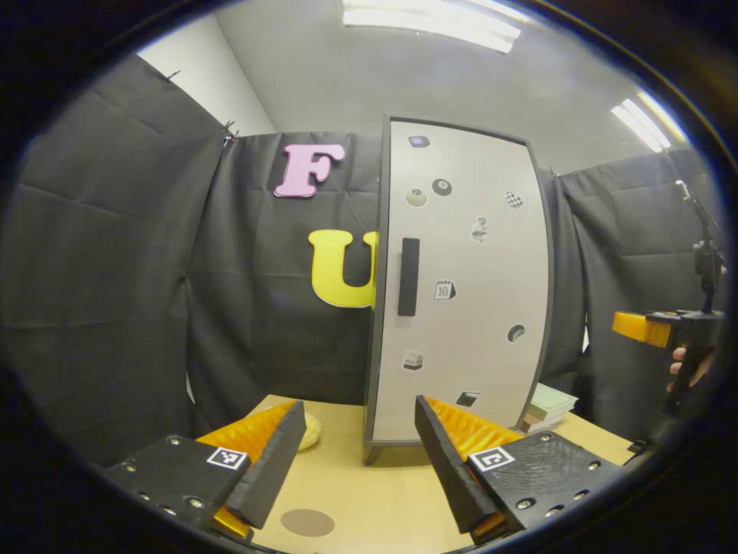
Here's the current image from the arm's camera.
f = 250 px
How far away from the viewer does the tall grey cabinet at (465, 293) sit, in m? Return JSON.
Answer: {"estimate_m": 0.443}
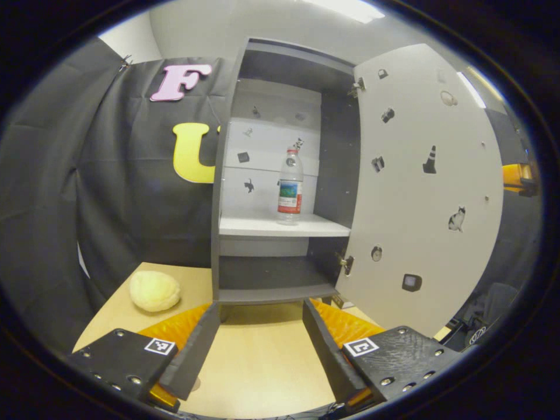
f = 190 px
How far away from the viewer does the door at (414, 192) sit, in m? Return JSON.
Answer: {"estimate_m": 0.304}
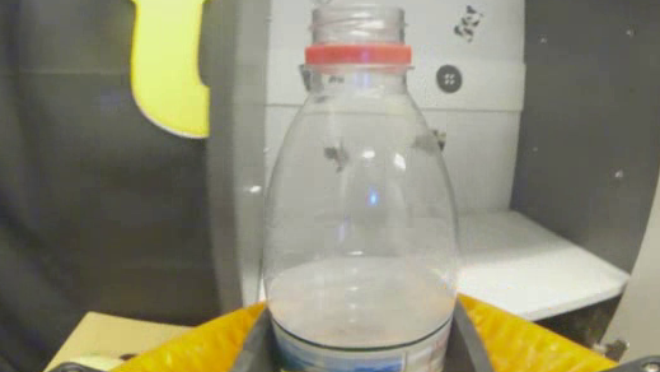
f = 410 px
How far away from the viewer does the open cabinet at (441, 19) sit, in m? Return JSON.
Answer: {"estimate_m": 0.503}
